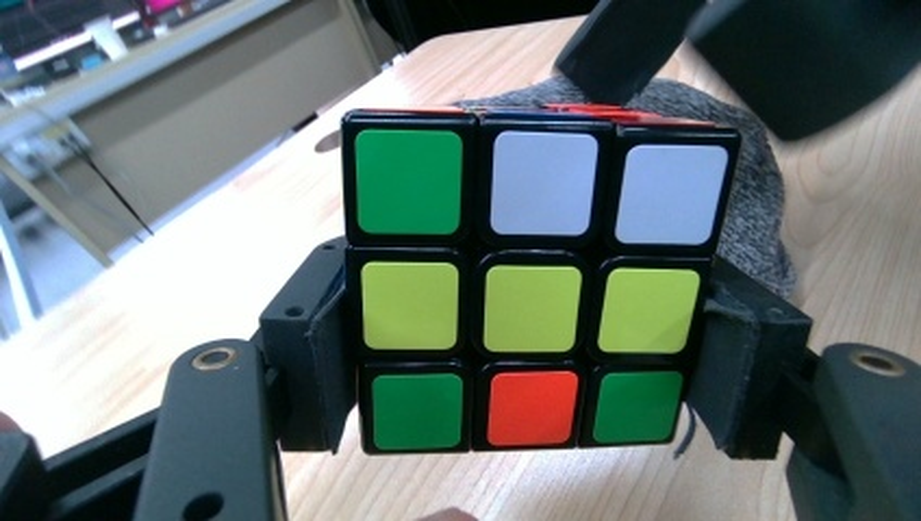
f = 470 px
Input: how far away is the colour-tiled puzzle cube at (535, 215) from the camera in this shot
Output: Estimated at 7.6 centimetres.
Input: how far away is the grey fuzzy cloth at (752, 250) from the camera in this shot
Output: Estimated at 16.1 centimetres.
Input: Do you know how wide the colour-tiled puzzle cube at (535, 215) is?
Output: Close to 6.1 centimetres.
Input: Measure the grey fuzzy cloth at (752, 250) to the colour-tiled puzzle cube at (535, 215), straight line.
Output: About 12.2 centimetres, straight-line.
